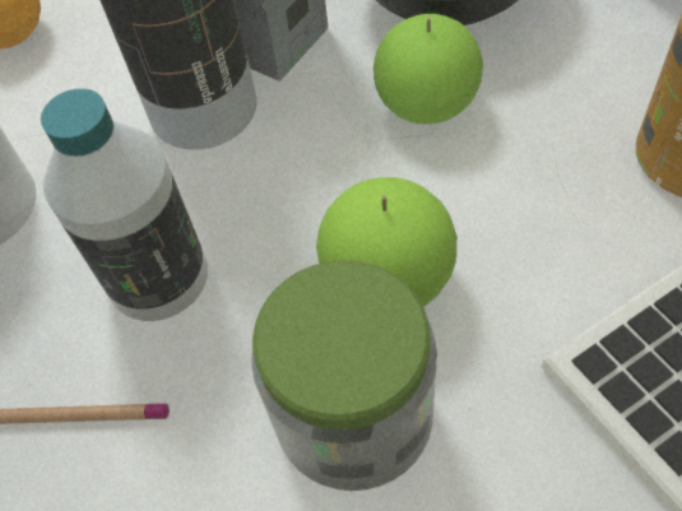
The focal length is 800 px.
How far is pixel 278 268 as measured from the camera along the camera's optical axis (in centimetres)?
47.8

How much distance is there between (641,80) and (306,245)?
0.250 metres

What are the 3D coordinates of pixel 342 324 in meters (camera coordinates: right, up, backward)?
(0.000, -0.030, -0.346)

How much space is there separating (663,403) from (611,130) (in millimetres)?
192

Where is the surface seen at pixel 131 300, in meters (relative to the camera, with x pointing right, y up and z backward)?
(-0.117, -0.025, -0.443)

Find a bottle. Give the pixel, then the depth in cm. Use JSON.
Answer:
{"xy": [121, 208], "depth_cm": 37.9}

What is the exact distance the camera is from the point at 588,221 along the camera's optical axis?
480 millimetres

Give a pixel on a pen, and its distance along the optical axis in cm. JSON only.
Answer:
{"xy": [72, 413], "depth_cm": 42.8}

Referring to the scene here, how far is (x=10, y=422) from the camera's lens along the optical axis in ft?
1.413

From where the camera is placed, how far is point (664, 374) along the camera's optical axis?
0.408m

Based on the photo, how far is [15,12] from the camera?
56.5 centimetres

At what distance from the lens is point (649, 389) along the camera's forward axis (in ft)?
1.325

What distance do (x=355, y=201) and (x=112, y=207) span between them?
122mm

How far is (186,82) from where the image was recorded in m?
0.480

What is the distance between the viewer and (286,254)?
0.483 metres
